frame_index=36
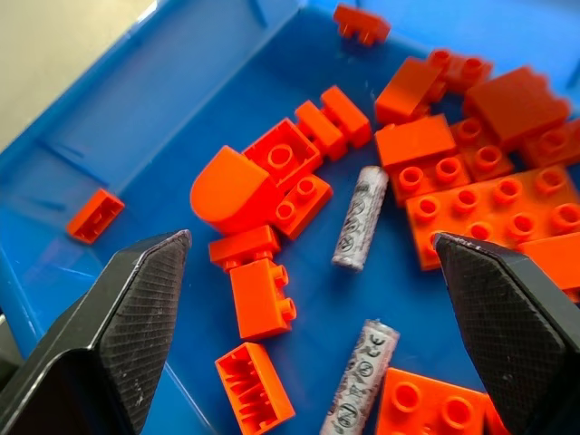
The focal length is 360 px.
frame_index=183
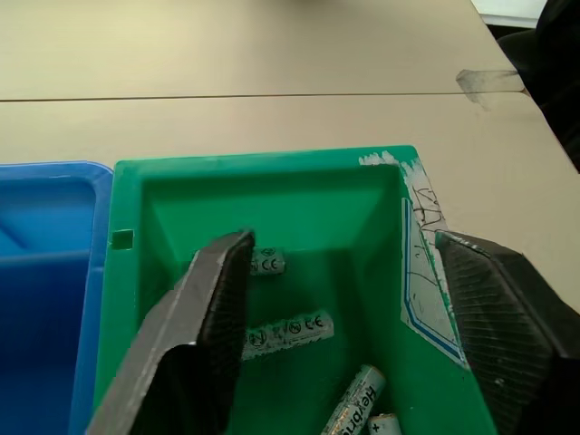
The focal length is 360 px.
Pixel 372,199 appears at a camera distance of 173 millimeters.
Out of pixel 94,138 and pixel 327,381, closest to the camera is pixel 327,381.
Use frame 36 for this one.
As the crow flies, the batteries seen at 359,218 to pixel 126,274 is 106 millimeters.
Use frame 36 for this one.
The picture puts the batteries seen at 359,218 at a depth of 153 millimeters.
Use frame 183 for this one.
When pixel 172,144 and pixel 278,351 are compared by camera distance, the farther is pixel 172,144.
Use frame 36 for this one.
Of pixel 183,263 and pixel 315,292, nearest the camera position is pixel 183,263.
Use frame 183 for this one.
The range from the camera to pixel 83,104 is 247 millimeters.
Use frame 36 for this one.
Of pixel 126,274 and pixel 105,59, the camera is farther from pixel 105,59.
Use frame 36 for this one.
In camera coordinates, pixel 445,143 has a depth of 153 millimeters.
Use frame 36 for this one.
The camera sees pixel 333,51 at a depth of 210 millimeters.
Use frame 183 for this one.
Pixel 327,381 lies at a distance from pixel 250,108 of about 193 millimeters.
